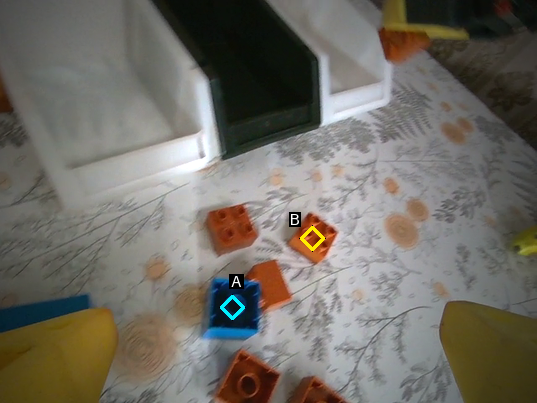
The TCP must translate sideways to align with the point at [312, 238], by 0.032 meters right.
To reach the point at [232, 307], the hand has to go left.
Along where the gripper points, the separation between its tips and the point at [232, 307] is 0.089 meters.
